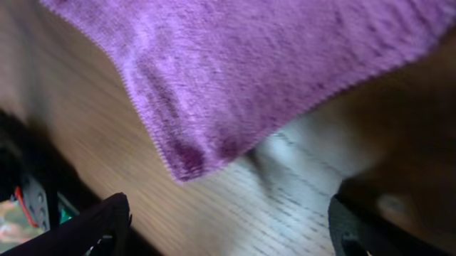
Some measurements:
Per the wrist feed, pointing the jaws at the cloth @ [230, 65] needs a move up.
Projected onto the approach axis, the distance from the fingertips to the cloth @ [230, 65] comes to 0.038 m.
Compared with the fingertips, the cloth @ [230, 65] sits off to the side by 0.002 m to the right.
